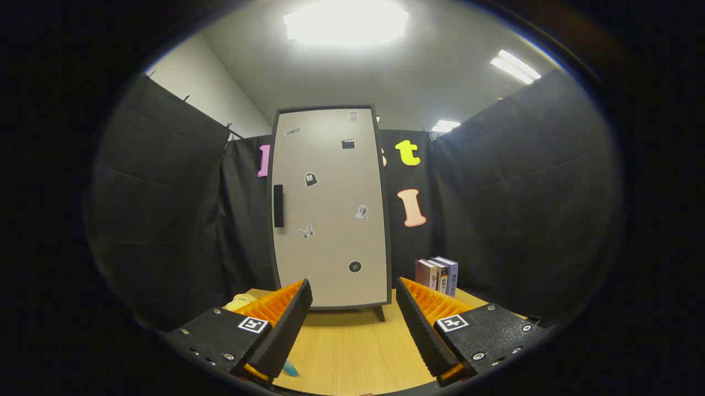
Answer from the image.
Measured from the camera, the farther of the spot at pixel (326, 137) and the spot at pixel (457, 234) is the spot at pixel (457, 234).
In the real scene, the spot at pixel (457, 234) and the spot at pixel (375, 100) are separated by 244.1 cm, point to point.
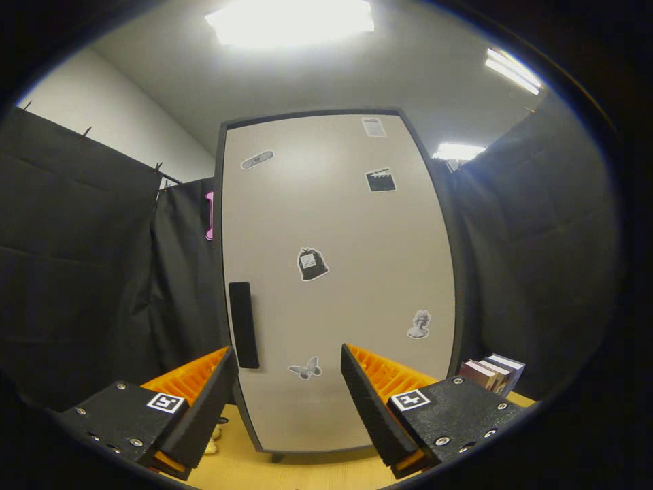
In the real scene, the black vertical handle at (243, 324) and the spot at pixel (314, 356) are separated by 11.2 cm, point to point.
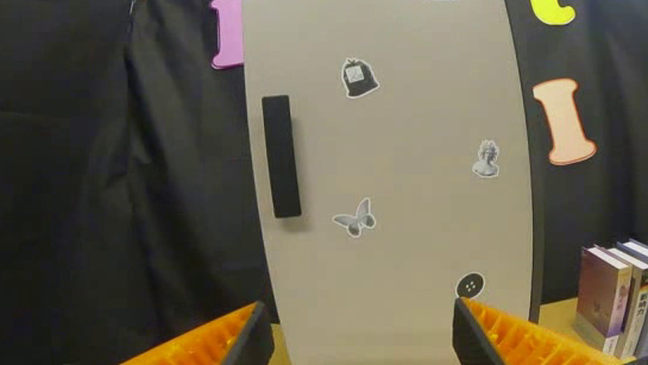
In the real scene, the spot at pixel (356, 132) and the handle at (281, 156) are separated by 7.8 cm, point to point.
